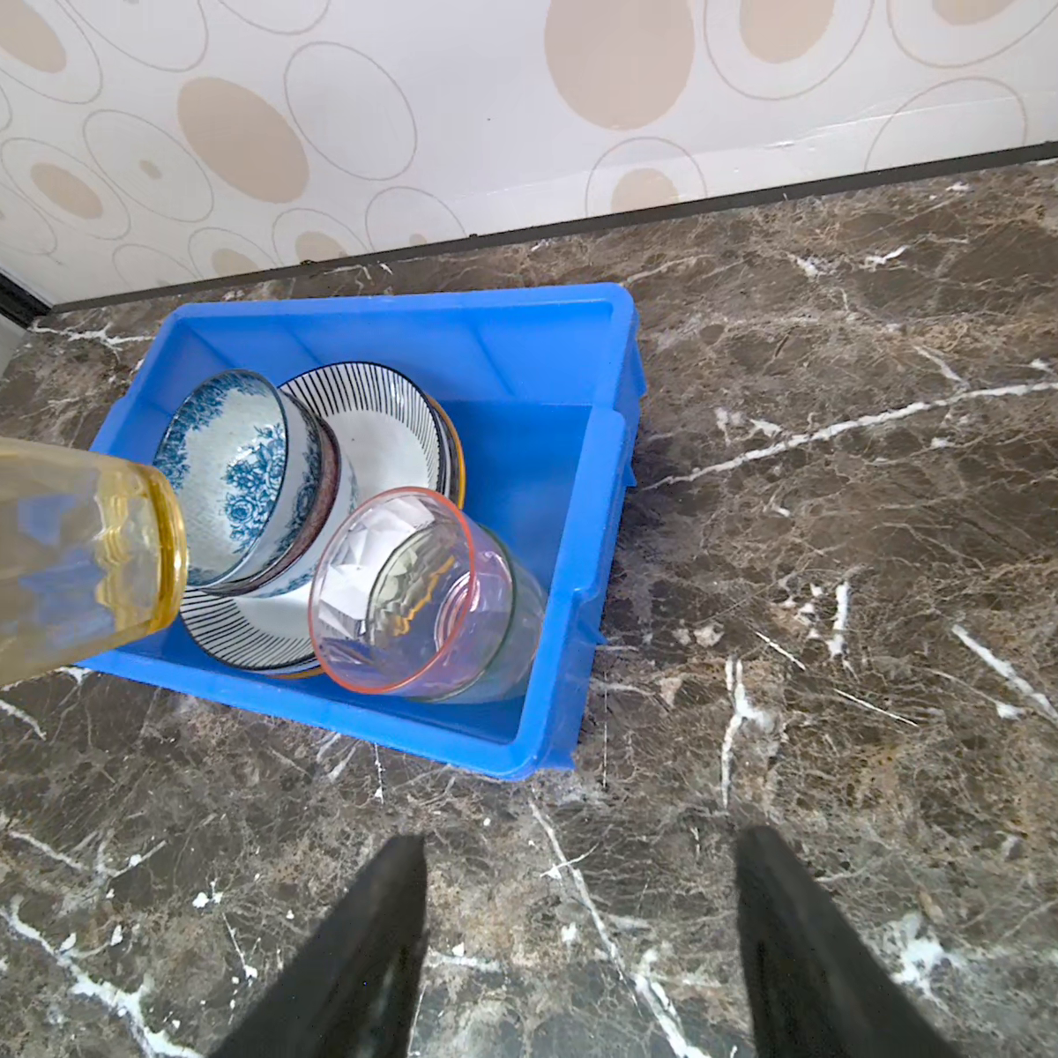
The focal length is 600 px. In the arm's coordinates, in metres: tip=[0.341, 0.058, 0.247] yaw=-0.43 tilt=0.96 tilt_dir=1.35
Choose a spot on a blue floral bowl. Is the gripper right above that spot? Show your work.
Blue floral bowl: pixel (238, 460)
Where the gripper would land: (710, 844)
Offset right in the picture ≈ -0.270 m
Offset up in the picture ≈ 0.206 m
Picture right, in the arm's axes = (cos(yaw), sin(yaw)) = (cos(-0.43), sin(-0.43)) = (0.909, -0.417)
Picture up, in the arm's axes = (-sin(yaw), cos(yaw)) = (0.417, 0.909)
Move = offset right × picture right + offset up × picture up = -0.270 × (0.909, -0.417) + 0.206 × (0.417, 0.909) = (-0.160, 0.300) m
New position = tip + move = (0.341, 0.058) + (-0.160, 0.300) = (0.181, 0.358) m
Length of the move = √((-0.160)² + 0.300²) = 0.340 m
Lined up (within 0.02 m)? 0.340 ≥ 0.02, so no
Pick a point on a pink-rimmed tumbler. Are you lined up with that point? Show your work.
Pink-rimmed tumbler: pixel (473, 607)
Where the gripper would land: (710, 844)
Offset right in the picture ≈ -0.078 m
Offset up in the picture ≈ 0.083 m
Picture right, in the arm's axes = (cos(yaw), sin(yaw)) = (cos(-0.43), sin(-0.43)) = (0.909, -0.417)
Picture up, in the arm's axes = (-sin(yaw), cos(yaw)) = (0.417, 0.909)
Move = offset right × picture right + offset up × picture up = -0.078 × (0.909, -0.417) + 0.083 × (0.417, 0.909) = (-0.036, 0.108) m
New position = tip + move = (0.341, 0.058) + (-0.036, 0.108) = (0.305, 0.166) m
Length of the move = √((-0.036)² + 0.108²) = 0.114 m
Lined up (within 0.02 m)? 0.114 ≥ 0.02, so no
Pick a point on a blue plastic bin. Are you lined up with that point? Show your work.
Blue plastic bin: pixel (525, 361)
Where the gripper would land: (710, 844)
Offset right in the picture ≈ -0.087 m
Offset up in the picture ≈ 0.264 m
Picture right, in the arm's axes = (cos(yaw), sin(yaw)) = (cos(-0.43), sin(-0.43)) = (0.909, -0.417)
Picture up, in the arm's axes = (-sin(yaw), cos(yaw)) = (0.417, 0.909)
Move = offset right × picture right + offset up × picture up = -0.087 × (0.909, -0.417) + 0.264 × (0.417, 0.909) = (0.031, 0.276) m
New position = tip + move = (0.341, 0.058) + (0.031, 0.276) = (0.372, 0.334) m
Length of the move = √(0.031² + 0.276²) = 0.278 m
Lined up (within 0.02 m)? 0.278 ≥ 0.02, so no
